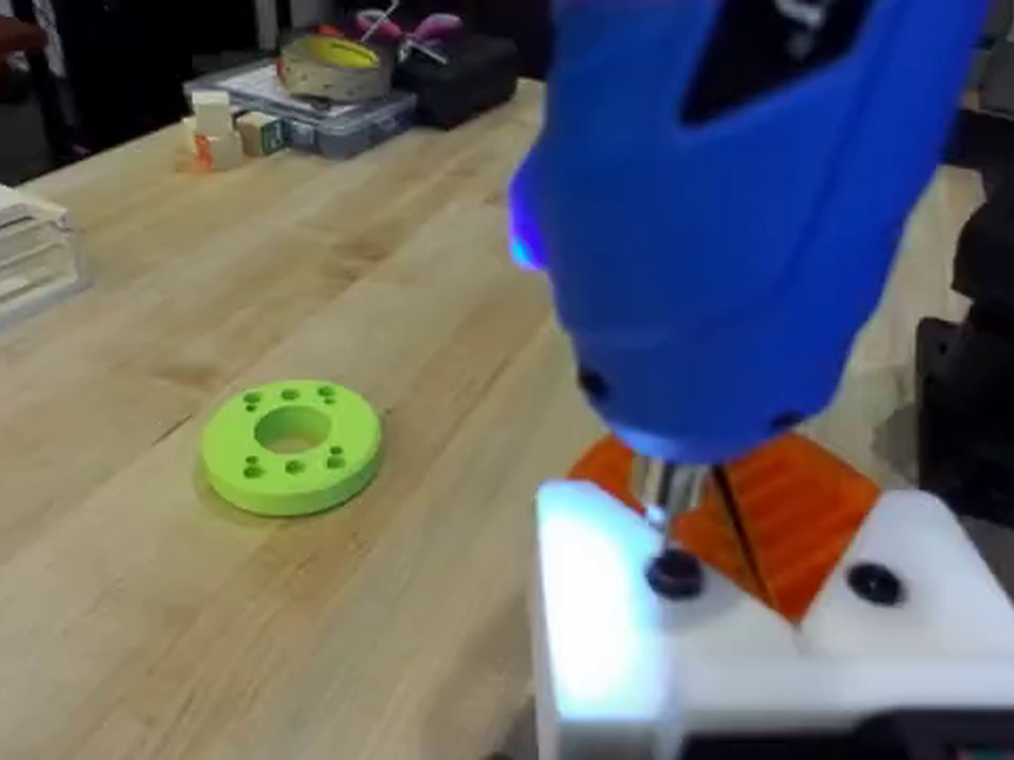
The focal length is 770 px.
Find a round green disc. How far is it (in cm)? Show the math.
Pixel: (290, 450)
Edges: (201, 447), (381, 447)
Apparent size = 381 - 201 = 180 px
True size: about 8.6 cm
Distance from the camera = focal length * true size / apparent size = 770 * 8.6 / 180 = 36.8 cm
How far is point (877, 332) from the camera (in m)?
0.55
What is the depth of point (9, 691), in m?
0.29
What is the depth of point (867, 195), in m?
0.07
